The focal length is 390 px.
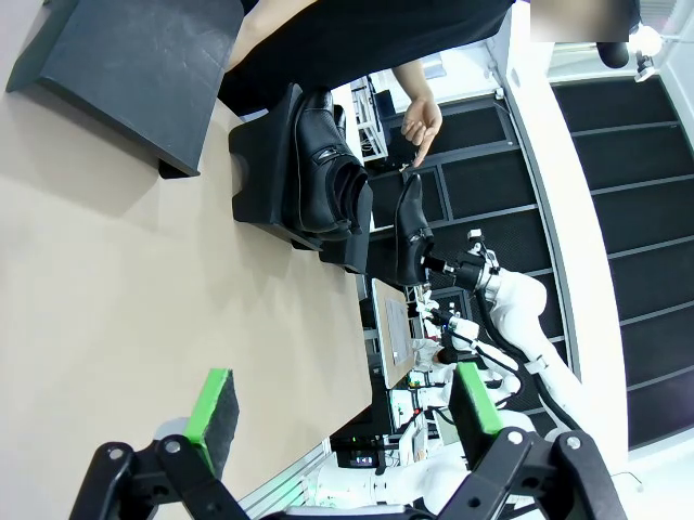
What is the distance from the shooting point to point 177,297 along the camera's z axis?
1.360 feet

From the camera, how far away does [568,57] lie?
403.3 cm

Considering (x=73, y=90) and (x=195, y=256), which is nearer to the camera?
(x=73, y=90)

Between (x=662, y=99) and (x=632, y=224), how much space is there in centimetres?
189.4

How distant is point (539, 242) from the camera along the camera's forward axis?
445.3 cm

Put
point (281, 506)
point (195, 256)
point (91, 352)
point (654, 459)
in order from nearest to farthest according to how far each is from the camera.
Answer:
1. point (91, 352)
2. point (195, 256)
3. point (281, 506)
4. point (654, 459)

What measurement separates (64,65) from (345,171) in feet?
1.51

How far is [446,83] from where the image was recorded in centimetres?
477.3

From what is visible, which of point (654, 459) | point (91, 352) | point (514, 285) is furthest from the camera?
point (654, 459)

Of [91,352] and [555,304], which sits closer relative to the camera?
[91,352]

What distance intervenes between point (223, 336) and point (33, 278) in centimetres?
28.2

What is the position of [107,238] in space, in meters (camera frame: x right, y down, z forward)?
(-0.226, -0.026, 0.325)

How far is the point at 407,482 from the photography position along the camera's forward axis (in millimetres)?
885

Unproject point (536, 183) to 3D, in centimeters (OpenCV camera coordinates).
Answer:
(233.6, -101.6, 439.6)

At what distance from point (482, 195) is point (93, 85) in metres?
4.94

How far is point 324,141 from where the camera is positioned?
1.959ft

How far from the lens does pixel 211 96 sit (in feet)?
1.30

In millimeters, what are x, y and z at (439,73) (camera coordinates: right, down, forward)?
(1236, -2565, 4701)

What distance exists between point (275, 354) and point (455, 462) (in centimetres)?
58.4

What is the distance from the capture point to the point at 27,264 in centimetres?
23.2

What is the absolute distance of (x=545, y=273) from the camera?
4413mm

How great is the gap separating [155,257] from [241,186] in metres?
0.25
